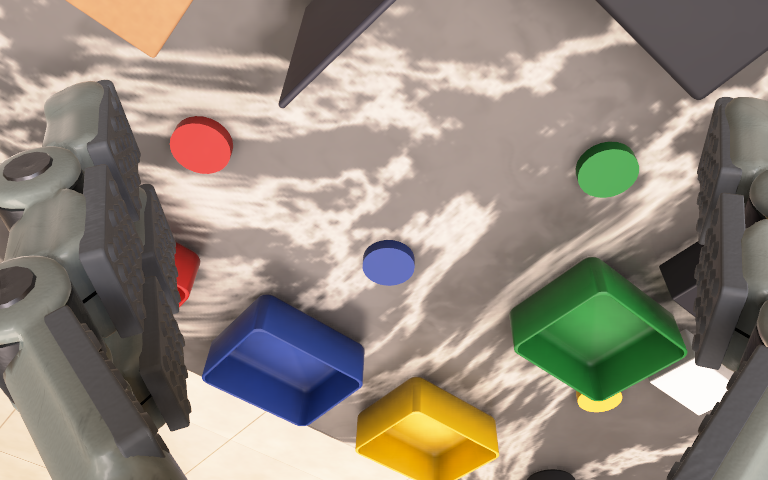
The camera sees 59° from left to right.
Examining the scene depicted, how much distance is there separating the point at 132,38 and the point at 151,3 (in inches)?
0.87

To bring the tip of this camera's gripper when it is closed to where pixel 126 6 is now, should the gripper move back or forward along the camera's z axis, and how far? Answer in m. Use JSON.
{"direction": "forward", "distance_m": 0.173}

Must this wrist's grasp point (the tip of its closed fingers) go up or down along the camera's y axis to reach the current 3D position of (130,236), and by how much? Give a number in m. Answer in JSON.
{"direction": "down", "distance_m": 0.018}

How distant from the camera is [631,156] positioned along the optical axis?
0.48 metres

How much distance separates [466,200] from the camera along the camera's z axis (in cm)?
52.8

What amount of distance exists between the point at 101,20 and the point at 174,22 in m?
0.04

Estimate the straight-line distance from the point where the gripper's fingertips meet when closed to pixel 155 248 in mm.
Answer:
58

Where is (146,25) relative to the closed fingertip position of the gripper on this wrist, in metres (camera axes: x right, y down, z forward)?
(-0.121, -0.084, 0.179)

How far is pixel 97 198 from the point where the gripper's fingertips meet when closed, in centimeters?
6.7

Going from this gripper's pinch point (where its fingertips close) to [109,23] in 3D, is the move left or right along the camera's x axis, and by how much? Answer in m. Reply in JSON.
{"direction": "left", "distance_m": 0.139}

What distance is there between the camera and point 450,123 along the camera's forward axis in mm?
482

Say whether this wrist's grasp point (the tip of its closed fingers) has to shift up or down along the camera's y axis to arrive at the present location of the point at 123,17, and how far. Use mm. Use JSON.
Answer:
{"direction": "up", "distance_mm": 87}

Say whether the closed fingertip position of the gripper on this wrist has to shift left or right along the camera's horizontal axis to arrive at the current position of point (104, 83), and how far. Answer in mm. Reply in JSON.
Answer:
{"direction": "left", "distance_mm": 63}

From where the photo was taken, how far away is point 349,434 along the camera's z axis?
75.2 cm

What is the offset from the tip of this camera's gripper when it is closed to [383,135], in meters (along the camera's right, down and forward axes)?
(-0.008, -0.057, 0.346)

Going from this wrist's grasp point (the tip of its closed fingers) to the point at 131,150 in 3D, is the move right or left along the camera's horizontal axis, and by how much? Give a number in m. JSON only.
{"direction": "left", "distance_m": 0.059}

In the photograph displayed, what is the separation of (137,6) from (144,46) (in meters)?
0.02

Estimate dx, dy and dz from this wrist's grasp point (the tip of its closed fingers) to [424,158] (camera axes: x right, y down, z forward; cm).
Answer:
(2.3, -4.2, 35.8)

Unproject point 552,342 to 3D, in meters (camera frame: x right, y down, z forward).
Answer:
(0.158, 0.096, 0.630)

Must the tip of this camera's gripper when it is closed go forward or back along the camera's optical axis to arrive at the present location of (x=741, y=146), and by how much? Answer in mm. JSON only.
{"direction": "back", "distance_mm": 25}
